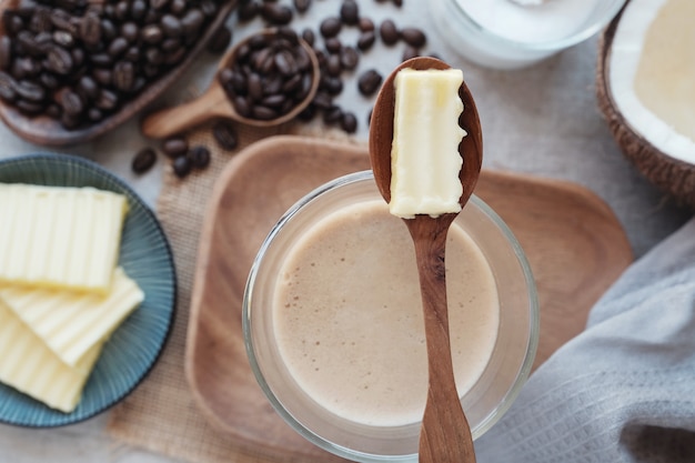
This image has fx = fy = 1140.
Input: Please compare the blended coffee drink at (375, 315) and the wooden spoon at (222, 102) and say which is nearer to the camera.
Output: the blended coffee drink
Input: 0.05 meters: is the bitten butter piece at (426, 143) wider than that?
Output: no
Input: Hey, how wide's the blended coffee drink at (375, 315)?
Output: approximately 0.075 meters
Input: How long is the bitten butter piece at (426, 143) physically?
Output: approximately 0.043 meters
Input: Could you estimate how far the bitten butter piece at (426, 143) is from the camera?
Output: approximately 0.343 meters
